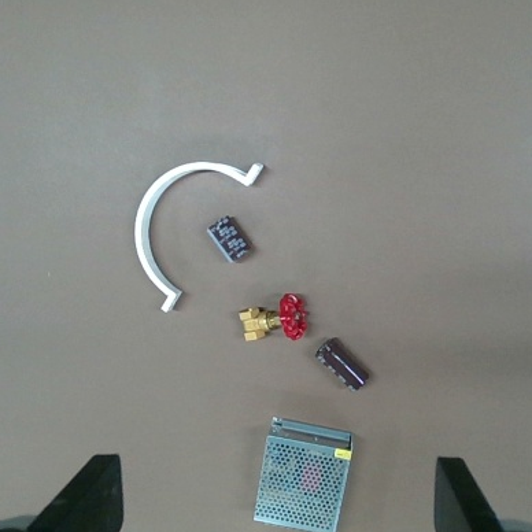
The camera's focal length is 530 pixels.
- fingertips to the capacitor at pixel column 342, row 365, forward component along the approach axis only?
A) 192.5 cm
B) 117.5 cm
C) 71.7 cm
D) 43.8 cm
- D
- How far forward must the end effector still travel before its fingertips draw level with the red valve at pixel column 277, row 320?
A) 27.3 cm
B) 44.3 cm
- B
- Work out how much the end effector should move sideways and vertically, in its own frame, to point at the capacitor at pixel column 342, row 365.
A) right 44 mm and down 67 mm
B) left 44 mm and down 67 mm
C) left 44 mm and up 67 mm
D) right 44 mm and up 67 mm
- A
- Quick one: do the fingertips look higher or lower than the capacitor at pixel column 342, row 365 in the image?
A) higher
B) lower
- B
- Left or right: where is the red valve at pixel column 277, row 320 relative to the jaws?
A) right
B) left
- B
